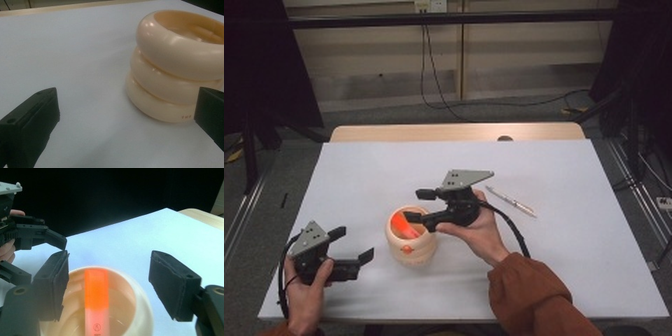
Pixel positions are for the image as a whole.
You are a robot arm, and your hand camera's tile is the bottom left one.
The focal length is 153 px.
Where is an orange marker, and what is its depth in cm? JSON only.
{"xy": [96, 302], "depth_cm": 14.5}
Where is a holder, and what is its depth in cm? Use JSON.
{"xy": [136, 307], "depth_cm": 11.1}
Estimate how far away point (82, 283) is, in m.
0.168
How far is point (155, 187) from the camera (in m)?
0.888
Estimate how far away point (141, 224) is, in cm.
41.9
